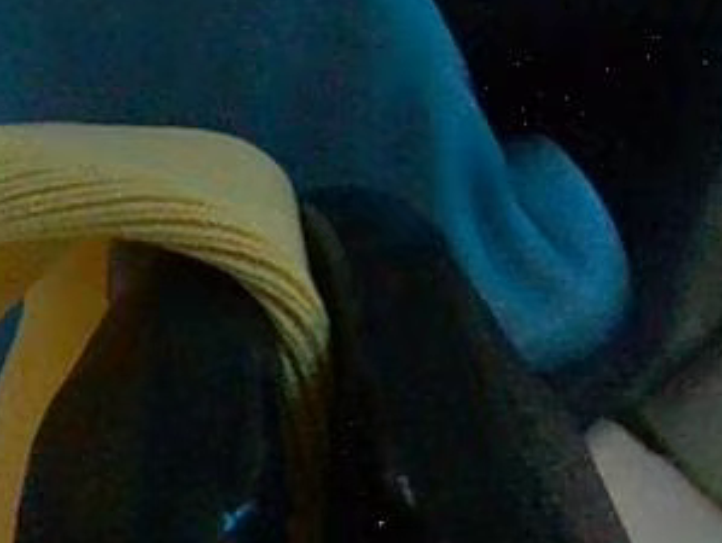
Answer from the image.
| est. distance the point at x=389, y=290 to the point at x=377, y=370 (metres) | 0.007 |
| ribbed yellow cloth (x, y) | x=3, y=215 |
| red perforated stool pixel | Not in the image. |
